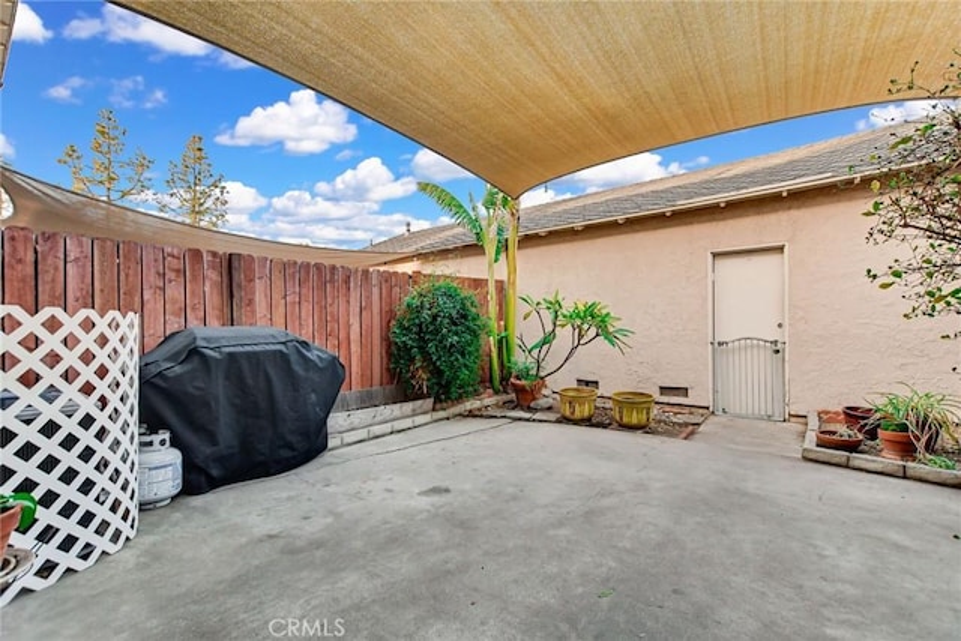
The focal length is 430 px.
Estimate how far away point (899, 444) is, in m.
3.830
